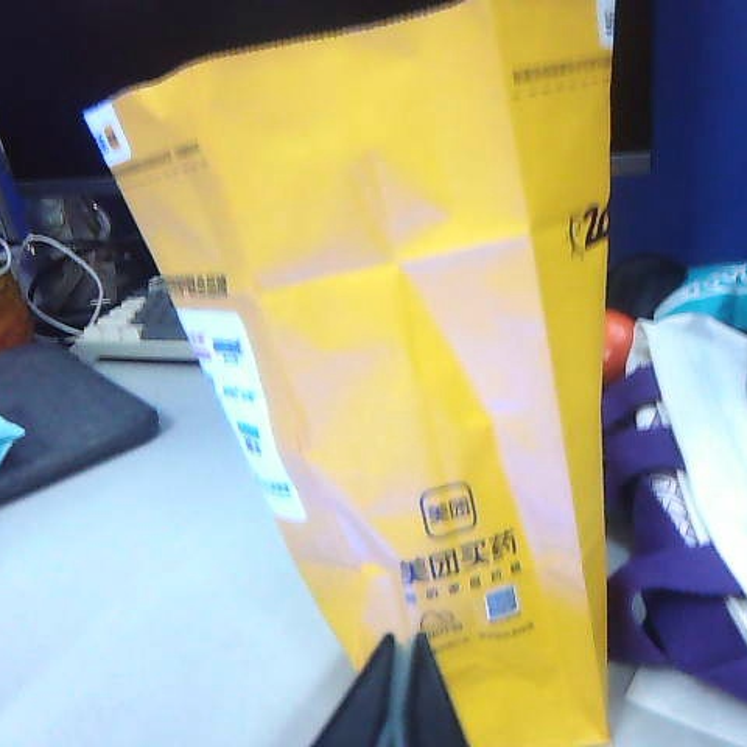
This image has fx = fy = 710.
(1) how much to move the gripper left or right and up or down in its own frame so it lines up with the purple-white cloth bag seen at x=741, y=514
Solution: It's 13.6 cm right and 15.5 cm down in the gripper's frame.
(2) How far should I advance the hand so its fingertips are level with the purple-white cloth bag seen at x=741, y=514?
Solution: 19.6 cm forward.
